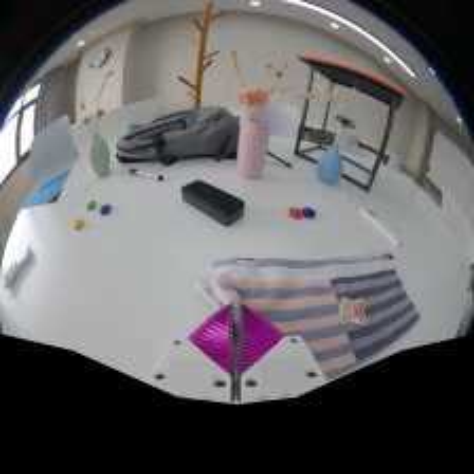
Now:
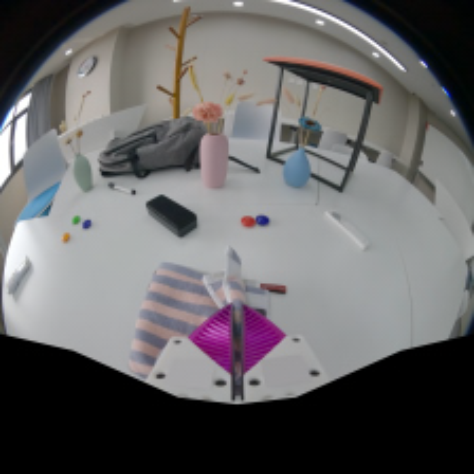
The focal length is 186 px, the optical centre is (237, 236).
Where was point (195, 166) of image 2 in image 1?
[227, 156]
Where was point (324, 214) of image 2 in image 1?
[360, 211]
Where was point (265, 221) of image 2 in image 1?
[311, 213]
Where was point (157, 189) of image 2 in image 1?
[190, 175]
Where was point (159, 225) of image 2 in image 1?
[198, 212]
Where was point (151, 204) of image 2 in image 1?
[188, 189]
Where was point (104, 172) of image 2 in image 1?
[123, 158]
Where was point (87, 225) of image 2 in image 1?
[106, 210]
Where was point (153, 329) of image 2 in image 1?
hidden
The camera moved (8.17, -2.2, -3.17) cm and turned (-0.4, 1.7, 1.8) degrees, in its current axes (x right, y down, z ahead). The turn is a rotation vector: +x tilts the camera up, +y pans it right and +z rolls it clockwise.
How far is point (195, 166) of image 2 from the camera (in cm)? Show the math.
Match in image 1: (227, 156)
Lens distortion: too large to triangulate
Depth by eye ≈ 60.0 cm
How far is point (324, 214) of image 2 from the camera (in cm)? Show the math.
Match in image 1: (360, 211)
Lens distortion: too large to triangulate
Depth by eye ≈ 45.7 cm
